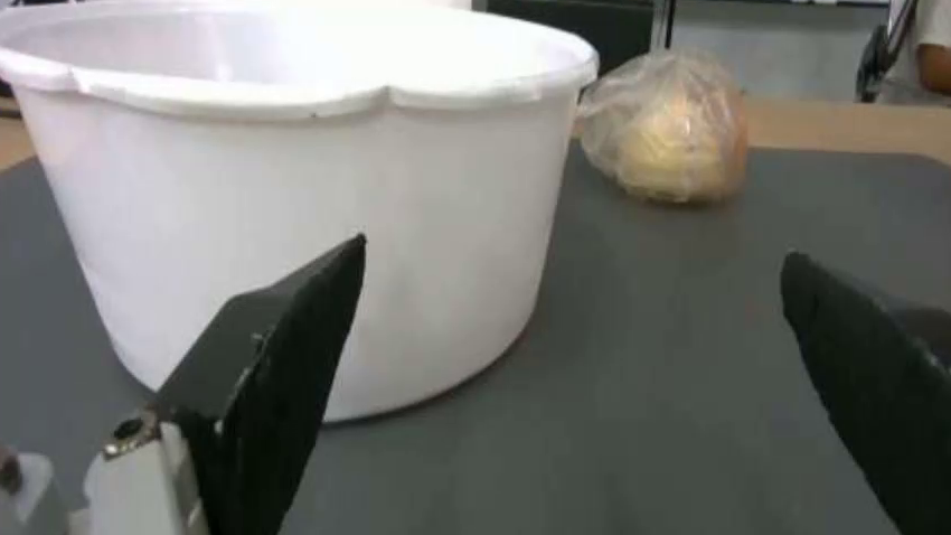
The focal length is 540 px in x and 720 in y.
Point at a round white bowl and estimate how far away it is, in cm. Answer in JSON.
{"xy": [297, 180], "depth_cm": 15.1}
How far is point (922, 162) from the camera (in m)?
0.540
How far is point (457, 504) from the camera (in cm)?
17.3
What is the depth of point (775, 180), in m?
0.454
